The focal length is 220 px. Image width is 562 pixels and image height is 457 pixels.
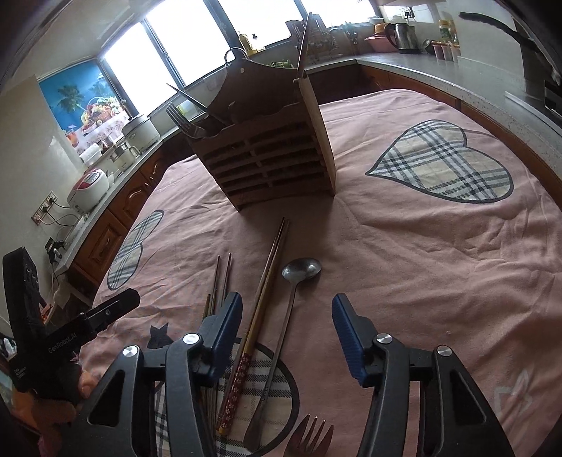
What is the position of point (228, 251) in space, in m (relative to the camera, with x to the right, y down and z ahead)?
(-0.068, 0.012, 0.251)

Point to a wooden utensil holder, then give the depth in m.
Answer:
[270,158], 0.226 m

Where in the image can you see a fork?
(305,450)

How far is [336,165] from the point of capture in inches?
11.18

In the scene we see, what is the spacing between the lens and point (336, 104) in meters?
0.461

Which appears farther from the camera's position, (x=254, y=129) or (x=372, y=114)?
(x=372, y=114)

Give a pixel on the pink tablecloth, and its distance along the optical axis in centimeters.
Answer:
(439, 264), 14.2 centimeters

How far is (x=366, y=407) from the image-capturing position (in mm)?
103

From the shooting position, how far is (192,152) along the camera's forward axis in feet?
4.542

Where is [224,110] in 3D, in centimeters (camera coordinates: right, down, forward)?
(-8.1, -17.3, 24.0)

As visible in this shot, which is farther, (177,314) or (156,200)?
(156,200)

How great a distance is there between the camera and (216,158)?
23.7cm

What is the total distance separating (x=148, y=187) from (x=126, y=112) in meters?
1.437

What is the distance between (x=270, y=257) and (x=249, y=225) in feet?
0.228

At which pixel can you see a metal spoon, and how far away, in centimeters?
(300, 272), 19.1 centimeters

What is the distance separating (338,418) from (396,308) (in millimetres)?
89

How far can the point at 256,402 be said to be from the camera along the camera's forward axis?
13.1cm

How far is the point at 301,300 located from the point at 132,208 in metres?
1.280

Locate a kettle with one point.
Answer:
(402, 37)

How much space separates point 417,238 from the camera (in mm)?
167

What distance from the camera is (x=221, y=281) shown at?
223 mm

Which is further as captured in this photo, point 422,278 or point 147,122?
point 147,122
